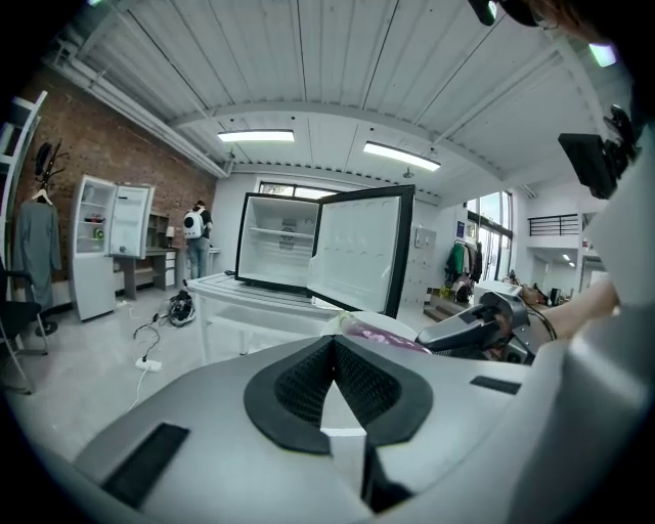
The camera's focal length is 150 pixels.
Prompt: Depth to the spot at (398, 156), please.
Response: That's 188.1 cm.

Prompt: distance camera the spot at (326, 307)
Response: Roughly 68.5 cm from the viewpoint.

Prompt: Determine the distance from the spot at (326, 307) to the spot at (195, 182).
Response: Around 403.4 cm.

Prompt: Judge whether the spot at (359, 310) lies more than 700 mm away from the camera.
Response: no

